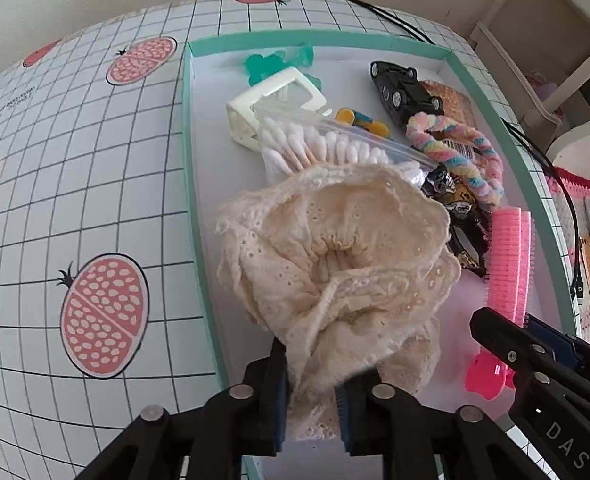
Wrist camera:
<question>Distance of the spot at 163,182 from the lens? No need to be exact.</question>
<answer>0.16 m</answer>
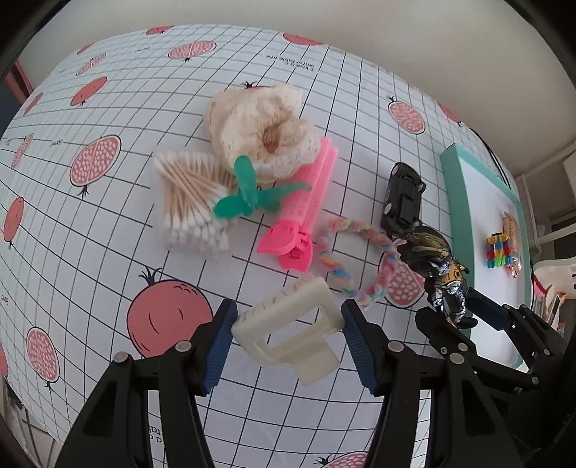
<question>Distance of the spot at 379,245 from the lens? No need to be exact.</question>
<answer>0.15 m</answer>
